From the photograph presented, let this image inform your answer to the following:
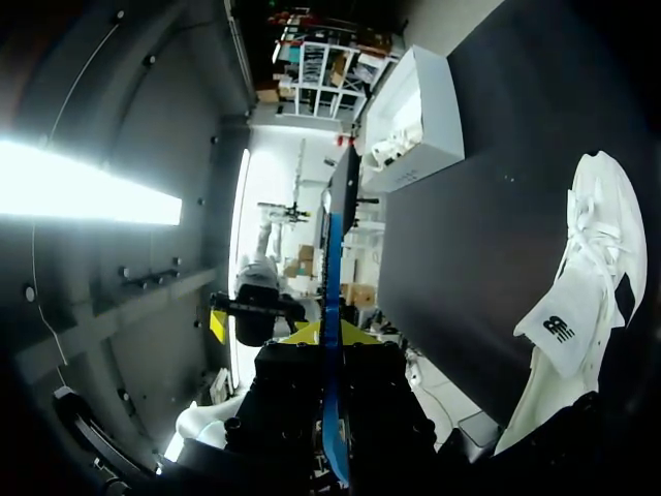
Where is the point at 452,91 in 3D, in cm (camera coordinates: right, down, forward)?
(25.8, -32.7, 33.0)

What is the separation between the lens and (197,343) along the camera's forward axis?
13.400ft

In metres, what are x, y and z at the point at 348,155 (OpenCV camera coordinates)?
(0.124, -0.674, 1.571)

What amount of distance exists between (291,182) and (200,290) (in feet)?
10.741

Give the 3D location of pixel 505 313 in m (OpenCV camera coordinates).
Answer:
(0.244, 0.098, 0.224)

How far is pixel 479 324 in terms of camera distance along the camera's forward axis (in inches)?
10.74

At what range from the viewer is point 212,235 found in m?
4.358

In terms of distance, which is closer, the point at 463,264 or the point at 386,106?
the point at 463,264

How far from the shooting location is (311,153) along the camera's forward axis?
4.652 metres

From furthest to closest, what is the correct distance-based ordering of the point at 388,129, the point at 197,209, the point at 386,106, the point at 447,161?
the point at 197,209, the point at 388,129, the point at 386,106, the point at 447,161

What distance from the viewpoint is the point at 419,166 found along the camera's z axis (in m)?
0.431

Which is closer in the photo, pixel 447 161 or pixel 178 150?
pixel 447 161

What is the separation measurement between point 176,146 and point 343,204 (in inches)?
128.71

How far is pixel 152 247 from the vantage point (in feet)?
8.317

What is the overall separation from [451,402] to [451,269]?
4.376 feet

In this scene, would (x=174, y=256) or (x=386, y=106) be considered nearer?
(x=386, y=106)

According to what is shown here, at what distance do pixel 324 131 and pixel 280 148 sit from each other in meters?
1.081

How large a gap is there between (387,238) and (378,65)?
3191 mm

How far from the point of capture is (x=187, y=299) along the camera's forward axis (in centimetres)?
381.1

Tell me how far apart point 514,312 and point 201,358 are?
5.957m

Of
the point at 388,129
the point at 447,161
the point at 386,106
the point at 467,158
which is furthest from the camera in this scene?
the point at 388,129

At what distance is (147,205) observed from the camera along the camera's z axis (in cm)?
140.8

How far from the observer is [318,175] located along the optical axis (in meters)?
4.693
